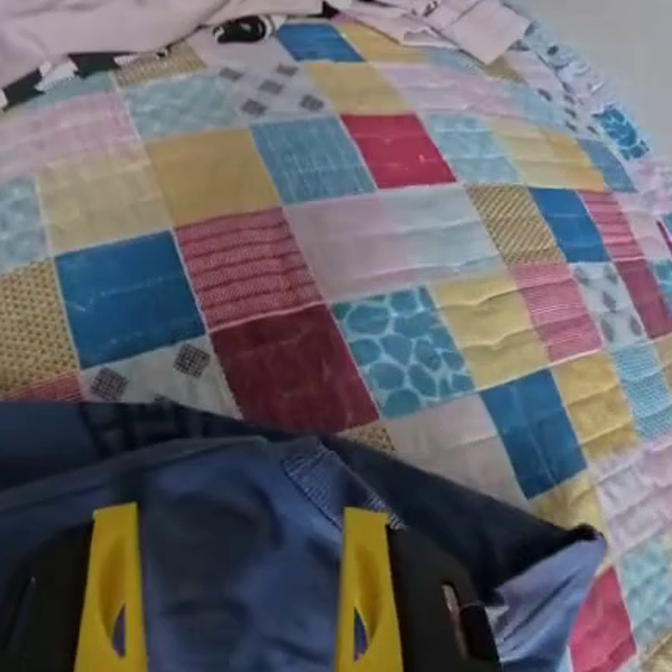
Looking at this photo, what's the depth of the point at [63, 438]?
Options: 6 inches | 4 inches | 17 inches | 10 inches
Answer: 6 inches
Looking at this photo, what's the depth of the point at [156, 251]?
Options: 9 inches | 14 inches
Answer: 9 inches
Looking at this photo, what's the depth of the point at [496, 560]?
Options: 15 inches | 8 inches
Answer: 8 inches
